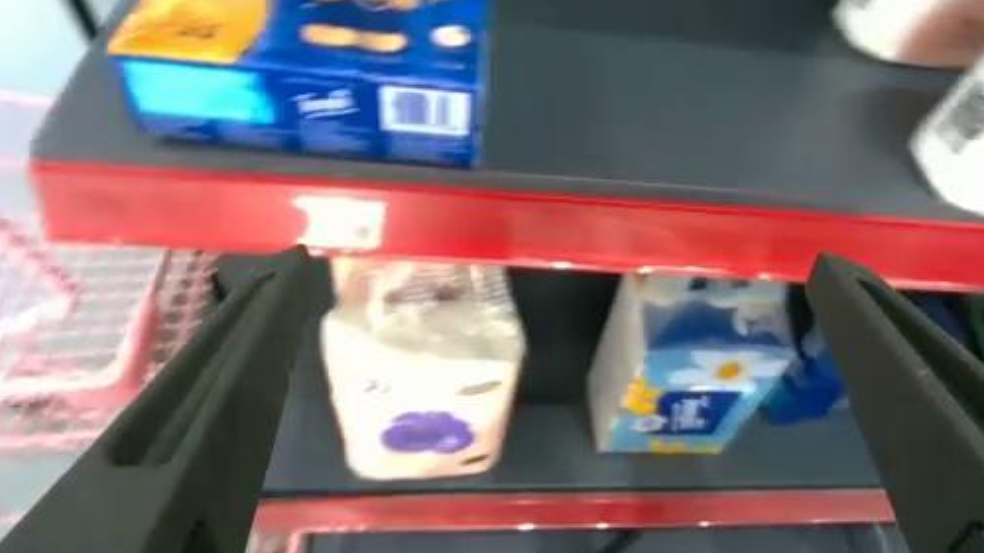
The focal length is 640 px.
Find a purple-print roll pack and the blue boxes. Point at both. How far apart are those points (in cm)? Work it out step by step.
Purple-print roll pack: at (420, 378), depth ≈ 52.8 cm
Blue boxes: at (313, 24), depth ≈ 28.9 cm
Gap across the image ≈ 19.1 cm
Depth gap = 52.8 − 28.9 = 23.9 cm
Distance = √(gap across the image² + depth gap²) = √(19.1² + 23.9²) = 30.6 cm
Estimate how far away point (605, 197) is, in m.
0.319
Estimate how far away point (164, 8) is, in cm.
28.9
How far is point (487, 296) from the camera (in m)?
0.551
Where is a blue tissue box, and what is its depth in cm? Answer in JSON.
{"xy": [695, 368], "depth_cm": 55.8}
